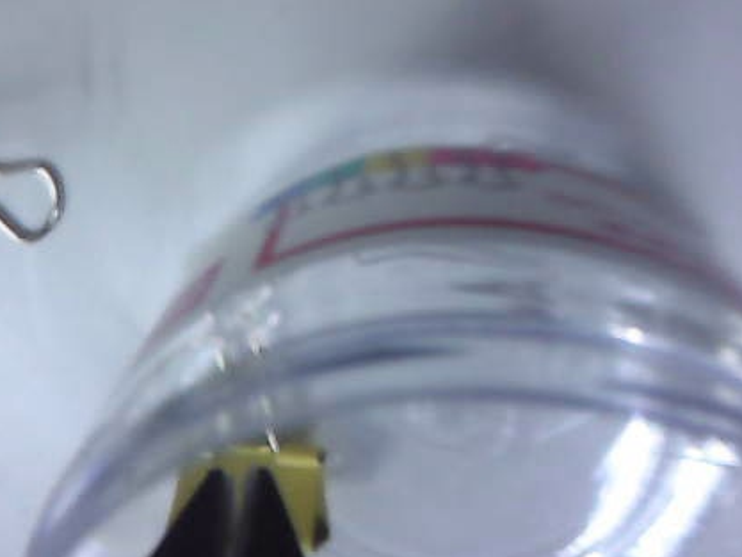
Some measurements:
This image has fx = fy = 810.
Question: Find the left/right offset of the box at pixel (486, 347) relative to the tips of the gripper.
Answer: Right by 3.2 centimetres

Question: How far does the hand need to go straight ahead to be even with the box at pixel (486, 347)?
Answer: Around 2.3 centimetres

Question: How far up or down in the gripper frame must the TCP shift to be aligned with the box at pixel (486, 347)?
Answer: Up by 0.2 centimetres

